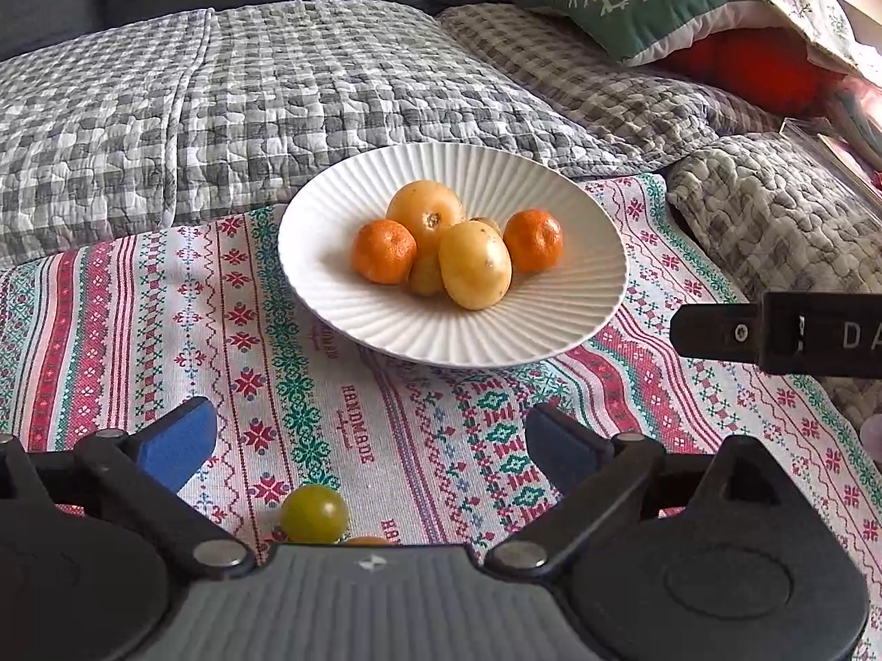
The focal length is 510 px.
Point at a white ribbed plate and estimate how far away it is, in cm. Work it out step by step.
Position in the image: (552, 311)
Opposite edges: (280, 226), (625, 283)
Apparent size = √((625 − 280)² + (283 − 226)²) = 350 px
Actual size ≈ 20.6 cm
Depth = focal length × actual size / apparent size = 510 × 20.6 / 350 = 30.0 cm
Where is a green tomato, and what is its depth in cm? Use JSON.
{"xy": [316, 512], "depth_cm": 19.4}
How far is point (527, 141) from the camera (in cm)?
38.6
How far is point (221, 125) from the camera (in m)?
0.369
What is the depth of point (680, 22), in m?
0.413
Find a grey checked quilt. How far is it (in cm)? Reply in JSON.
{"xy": [201, 114], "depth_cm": 37.8}
